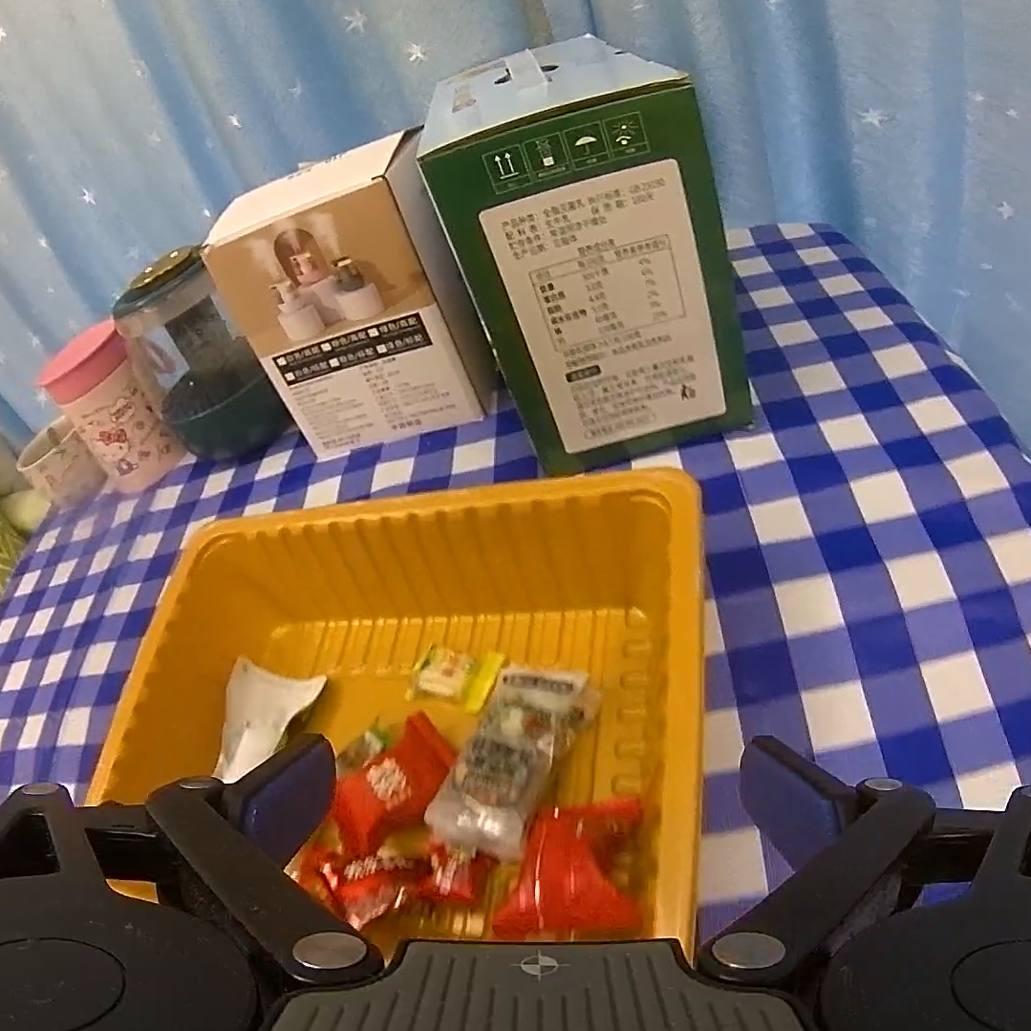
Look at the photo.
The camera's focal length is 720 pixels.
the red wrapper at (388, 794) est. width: 0.033m
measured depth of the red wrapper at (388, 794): 0.282m
